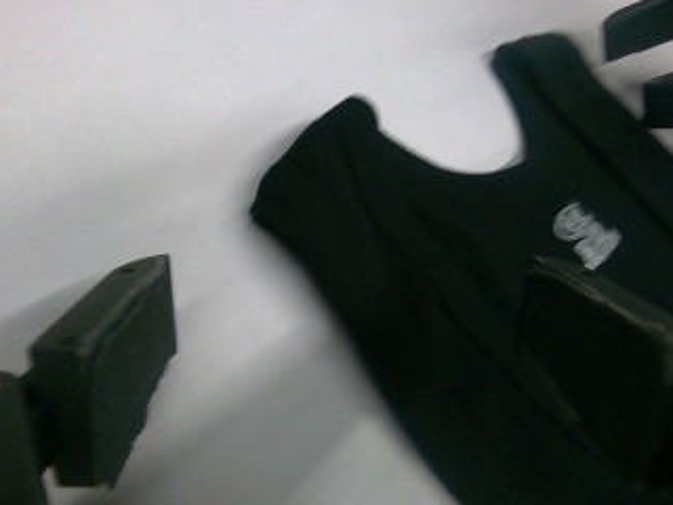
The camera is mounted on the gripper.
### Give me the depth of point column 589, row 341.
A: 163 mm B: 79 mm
B

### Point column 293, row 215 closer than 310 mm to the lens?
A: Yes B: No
A

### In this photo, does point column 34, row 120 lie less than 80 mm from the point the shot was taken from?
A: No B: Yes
A

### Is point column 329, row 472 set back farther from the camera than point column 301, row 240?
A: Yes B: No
B

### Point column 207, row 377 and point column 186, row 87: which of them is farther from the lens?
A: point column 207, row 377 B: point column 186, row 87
B

